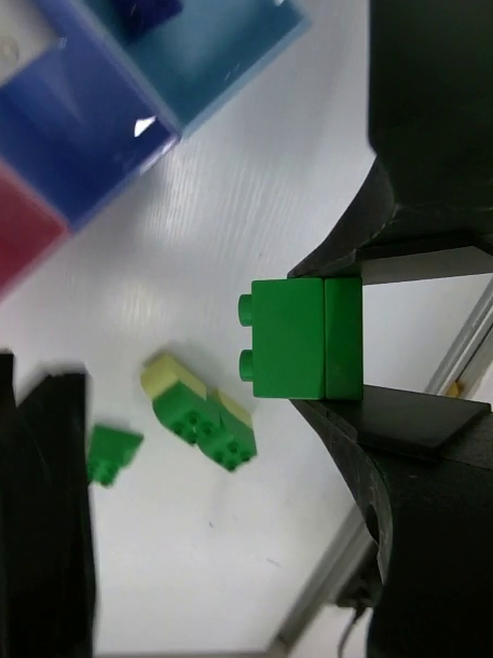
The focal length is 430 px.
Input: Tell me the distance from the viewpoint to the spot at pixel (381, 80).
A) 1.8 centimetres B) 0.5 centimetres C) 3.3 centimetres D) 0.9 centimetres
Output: C) 3.3 centimetres
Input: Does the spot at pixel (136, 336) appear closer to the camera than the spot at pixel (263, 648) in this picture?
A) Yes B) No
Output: A) Yes
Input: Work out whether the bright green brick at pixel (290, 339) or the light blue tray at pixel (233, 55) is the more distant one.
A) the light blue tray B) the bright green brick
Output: A) the light blue tray
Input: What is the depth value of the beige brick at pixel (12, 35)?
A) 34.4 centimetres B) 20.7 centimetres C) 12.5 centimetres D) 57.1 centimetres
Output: B) 20.7 centimetres
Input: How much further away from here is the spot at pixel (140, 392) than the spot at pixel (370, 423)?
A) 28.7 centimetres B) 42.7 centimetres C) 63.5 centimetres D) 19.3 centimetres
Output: A) 28.7 centimetres
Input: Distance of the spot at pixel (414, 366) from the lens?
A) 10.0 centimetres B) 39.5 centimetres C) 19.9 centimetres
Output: B) 39.5 centimetres
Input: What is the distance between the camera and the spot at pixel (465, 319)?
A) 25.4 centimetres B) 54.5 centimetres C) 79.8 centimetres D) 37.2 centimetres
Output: D) 37.2 centimetres
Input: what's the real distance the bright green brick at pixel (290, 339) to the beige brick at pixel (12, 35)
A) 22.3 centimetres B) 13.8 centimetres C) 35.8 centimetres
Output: A) 22.3 centimetres
